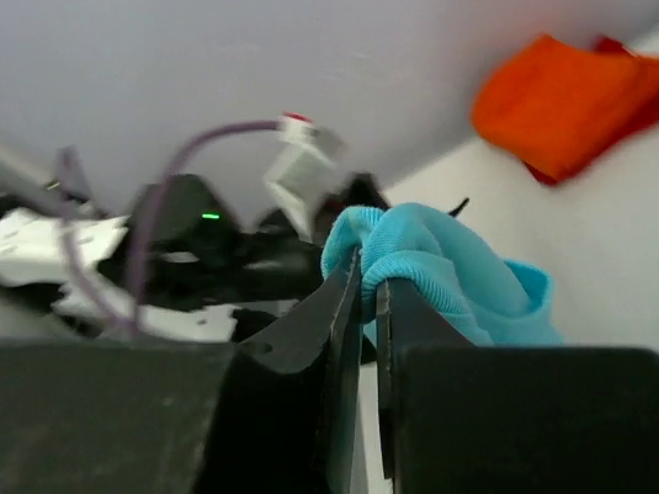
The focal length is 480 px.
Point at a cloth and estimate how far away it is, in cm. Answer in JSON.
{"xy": [562, 102], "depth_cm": 68.3}
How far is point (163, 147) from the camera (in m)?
0.773
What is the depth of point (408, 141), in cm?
85.0
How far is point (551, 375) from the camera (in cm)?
3.3
